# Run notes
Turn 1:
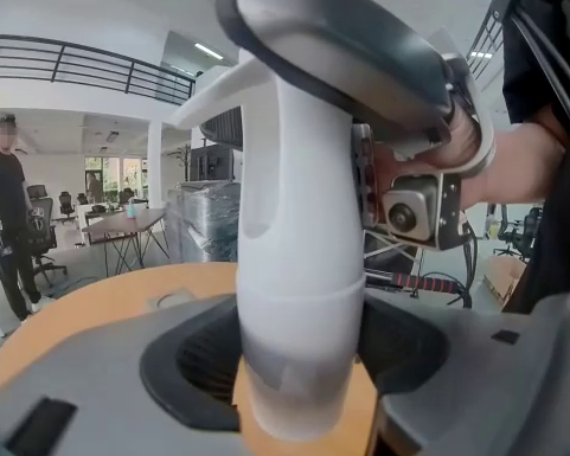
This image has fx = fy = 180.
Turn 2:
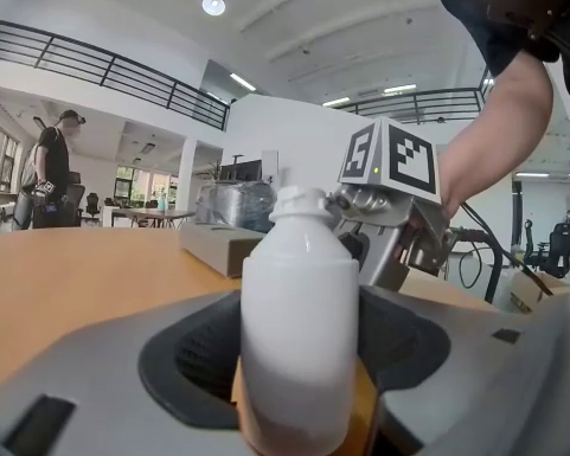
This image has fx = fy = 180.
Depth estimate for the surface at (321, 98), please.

7.7 m

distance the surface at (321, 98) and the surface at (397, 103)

5.1 m

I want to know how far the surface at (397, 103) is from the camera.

3.9 m

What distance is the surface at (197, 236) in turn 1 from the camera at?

1.6 m

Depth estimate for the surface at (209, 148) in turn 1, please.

3.5 m

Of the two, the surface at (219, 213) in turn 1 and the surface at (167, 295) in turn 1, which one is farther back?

the surface at (219, 213) in turn 1

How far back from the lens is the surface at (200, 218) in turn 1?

1.5 m

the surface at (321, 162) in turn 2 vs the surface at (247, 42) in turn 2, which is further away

the surface at (247, 42) in turn 2

